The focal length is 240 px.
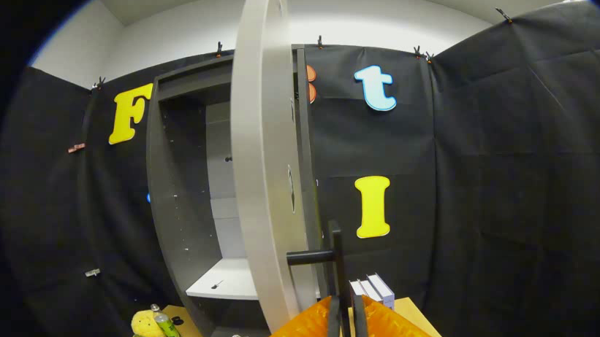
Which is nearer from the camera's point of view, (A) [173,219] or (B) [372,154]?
(A) [173,219]

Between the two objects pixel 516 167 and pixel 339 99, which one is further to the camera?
pixel 339 99

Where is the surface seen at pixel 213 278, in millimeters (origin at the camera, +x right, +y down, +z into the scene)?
(-263, 345, 589)

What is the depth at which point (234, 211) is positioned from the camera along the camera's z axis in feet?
2.557

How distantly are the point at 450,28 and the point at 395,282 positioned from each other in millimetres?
1678

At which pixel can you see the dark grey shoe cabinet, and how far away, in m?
(185, 215), 0.613 m

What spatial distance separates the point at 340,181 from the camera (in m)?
0.972

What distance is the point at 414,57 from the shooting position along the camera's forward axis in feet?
3.279

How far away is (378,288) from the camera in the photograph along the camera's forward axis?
1.812 feet

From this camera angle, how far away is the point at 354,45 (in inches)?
39.49

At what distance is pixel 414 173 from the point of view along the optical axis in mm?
968

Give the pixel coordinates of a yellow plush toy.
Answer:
(145, 326)

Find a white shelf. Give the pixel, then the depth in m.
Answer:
(229, 281), 0.568 m

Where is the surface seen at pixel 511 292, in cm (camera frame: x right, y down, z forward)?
(74.4, 49.9, 49.1)

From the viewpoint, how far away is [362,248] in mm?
952

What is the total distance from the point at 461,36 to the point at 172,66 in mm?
1546

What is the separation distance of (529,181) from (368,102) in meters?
0.745

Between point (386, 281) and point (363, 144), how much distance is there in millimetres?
739

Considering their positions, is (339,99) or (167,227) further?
(339,99)

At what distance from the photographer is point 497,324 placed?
1.623 feet

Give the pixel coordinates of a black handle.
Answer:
(335, 252)
